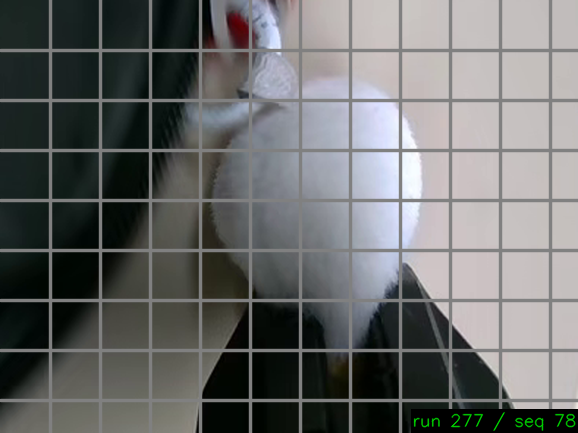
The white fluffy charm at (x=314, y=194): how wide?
around 2.8 centimeters
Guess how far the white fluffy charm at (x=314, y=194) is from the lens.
around 7.0 centimeters
